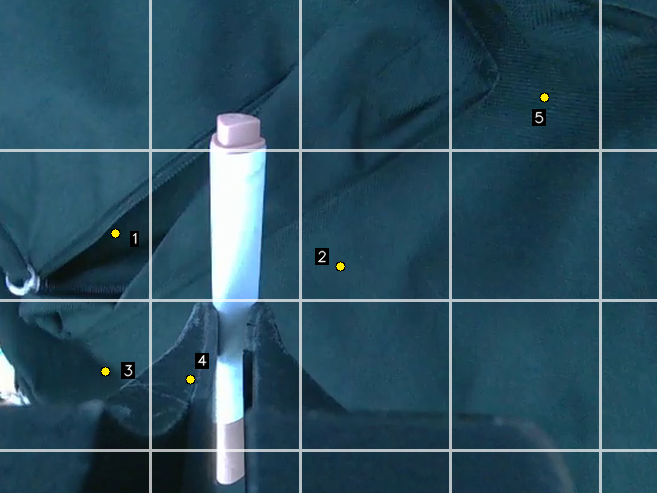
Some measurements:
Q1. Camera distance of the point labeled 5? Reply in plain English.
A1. Its depth is about 6.2 inches.

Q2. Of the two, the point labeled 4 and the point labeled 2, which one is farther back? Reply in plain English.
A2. Probably the point labeled 2.

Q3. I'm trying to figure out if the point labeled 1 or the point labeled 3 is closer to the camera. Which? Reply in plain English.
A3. Should be the point labeled 1.

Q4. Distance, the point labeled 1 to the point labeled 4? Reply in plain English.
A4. Around 5.9 inches.

